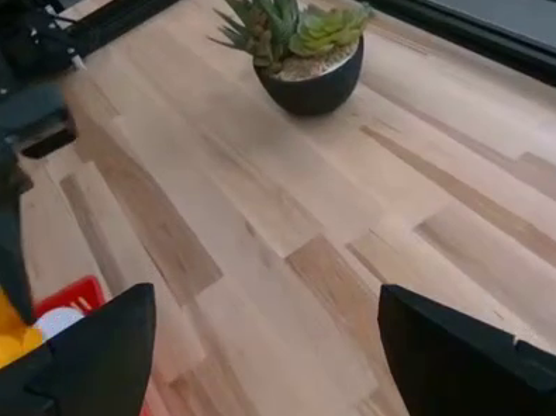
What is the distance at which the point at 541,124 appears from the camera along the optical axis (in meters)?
0.392

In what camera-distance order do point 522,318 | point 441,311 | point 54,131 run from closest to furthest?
point 441,311 < point 54,131 < point 522,318

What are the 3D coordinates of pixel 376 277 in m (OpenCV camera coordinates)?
(0.070, 0.051, 0.337)

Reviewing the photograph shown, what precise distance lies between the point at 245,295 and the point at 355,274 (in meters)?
0.084

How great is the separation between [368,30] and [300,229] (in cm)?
27.0

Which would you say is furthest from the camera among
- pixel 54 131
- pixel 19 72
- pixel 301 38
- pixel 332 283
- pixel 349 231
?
pixel 19 72

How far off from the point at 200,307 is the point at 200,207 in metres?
0.102

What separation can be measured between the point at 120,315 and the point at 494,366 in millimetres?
63

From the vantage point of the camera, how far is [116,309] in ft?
0.282

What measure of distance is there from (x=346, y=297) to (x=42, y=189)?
0.353 metres

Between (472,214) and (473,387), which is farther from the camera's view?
(472,214)

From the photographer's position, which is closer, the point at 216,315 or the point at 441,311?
the point at 441,311

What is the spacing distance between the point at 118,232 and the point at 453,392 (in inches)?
15.08

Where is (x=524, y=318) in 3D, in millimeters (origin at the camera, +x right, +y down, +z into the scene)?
(154, 70, 301)

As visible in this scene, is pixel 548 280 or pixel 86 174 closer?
pixel 548 280

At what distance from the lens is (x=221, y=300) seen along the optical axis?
35.0 cm

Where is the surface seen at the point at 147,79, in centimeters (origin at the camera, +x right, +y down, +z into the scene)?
(-16.6, -16.2, 56.6)

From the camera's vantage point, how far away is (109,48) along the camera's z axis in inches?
25.11

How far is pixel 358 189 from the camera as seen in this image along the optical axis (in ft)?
1.281

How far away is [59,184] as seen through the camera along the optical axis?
47.7 cm

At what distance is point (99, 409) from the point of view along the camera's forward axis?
6.8 cm

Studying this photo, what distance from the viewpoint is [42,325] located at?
28.6cm

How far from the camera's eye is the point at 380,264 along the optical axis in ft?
1.125
